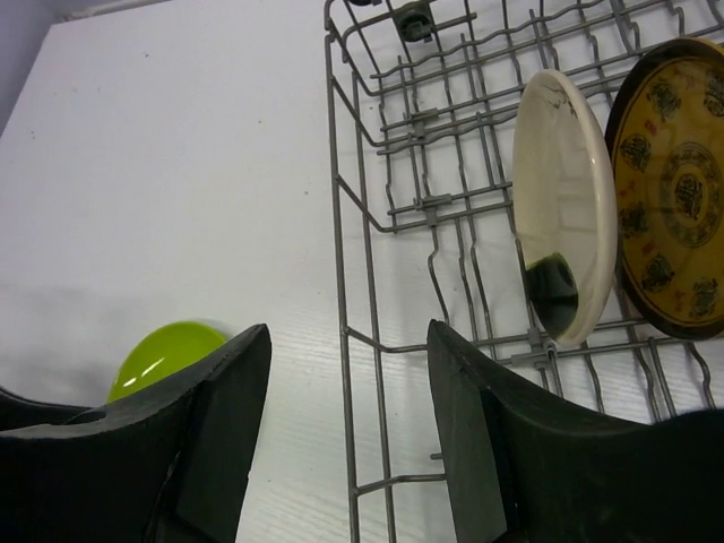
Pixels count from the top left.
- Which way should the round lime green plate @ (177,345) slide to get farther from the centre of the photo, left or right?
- Left
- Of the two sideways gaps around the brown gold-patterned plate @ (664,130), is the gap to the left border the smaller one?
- No
